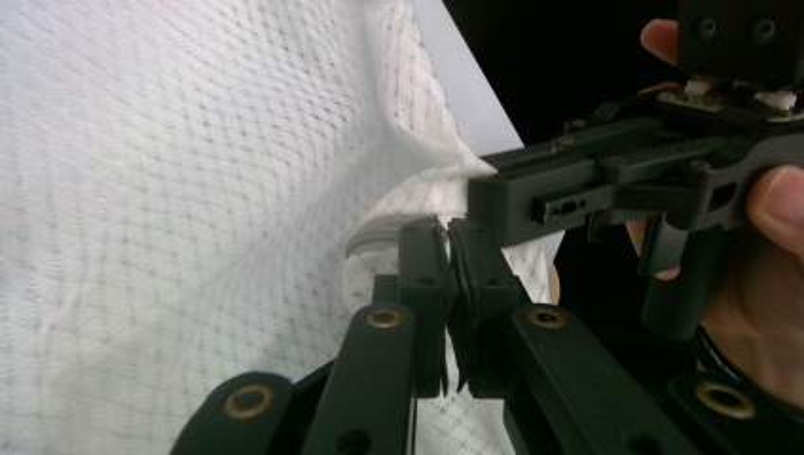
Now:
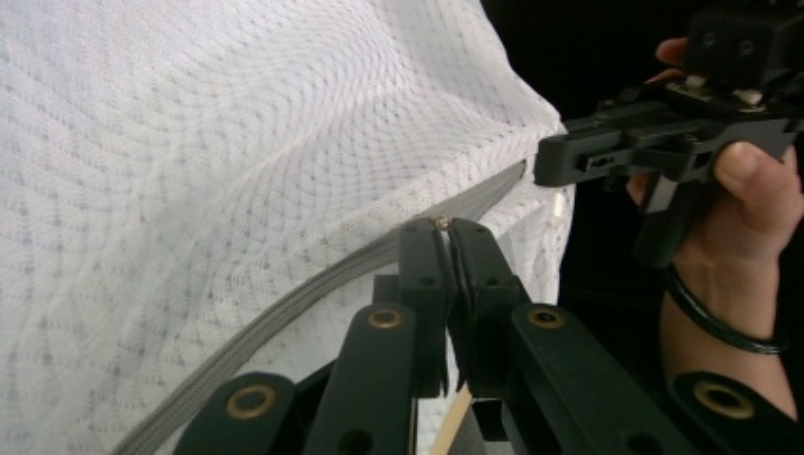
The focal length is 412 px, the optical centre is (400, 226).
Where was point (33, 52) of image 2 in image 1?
out of view
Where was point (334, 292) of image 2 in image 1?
hidden
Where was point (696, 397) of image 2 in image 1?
on the gripper
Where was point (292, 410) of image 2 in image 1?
on the gripper
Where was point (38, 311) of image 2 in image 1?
out of view
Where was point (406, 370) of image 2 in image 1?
on the gripper
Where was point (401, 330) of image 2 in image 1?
on the gripper
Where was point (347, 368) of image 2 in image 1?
on the gripper
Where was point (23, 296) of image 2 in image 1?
out of view
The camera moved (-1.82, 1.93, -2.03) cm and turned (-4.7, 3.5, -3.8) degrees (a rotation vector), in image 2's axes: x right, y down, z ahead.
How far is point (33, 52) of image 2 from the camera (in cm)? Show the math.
In image 1: out of view, so can't triangulate
Depth by eye ≈ 11.0 cm
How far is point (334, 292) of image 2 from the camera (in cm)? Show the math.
In image 1: hidden, so can't triangulate
Depth by eye ≈ 12.3 cm
